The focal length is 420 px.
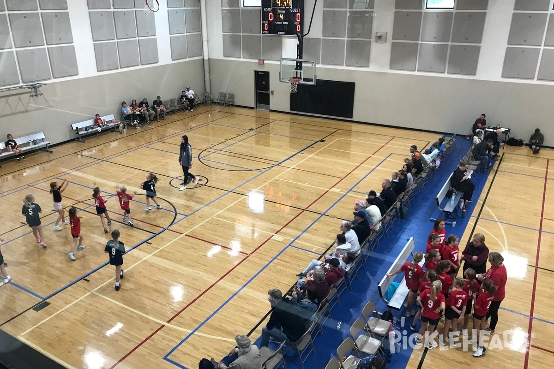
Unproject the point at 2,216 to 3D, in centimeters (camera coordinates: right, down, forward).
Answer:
(-765, 89, 1168)

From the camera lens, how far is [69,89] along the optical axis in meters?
17.9

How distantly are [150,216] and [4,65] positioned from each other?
900cm

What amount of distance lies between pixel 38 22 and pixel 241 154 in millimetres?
9317

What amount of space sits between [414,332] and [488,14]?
15.3m

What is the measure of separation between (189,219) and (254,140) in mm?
7723

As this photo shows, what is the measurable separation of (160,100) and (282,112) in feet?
22.0

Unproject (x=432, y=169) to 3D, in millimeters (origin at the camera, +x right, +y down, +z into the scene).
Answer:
(5309, -513, 14320)

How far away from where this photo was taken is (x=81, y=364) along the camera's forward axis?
6918 millimetres

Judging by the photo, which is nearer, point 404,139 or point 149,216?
point 149,216

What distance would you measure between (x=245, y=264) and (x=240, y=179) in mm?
5156

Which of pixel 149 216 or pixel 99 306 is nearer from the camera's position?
pixel 99 306

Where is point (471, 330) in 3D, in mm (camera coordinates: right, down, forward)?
(3514, 2653, 7586)

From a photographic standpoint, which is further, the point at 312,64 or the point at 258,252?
the point at 312,64

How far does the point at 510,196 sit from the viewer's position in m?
13.3

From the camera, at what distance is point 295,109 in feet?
76.5

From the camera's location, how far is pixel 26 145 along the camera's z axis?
16.5 meters

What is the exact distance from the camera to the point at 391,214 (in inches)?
442

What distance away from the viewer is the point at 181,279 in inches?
359

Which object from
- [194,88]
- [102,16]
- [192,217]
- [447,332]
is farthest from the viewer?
[194,88]

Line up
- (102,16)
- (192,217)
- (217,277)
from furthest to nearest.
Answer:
1. (102,16)
2. (192,217)
3. (217,277)

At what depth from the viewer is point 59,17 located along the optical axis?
16.9 m

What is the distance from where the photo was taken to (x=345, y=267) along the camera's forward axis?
27.8 ft
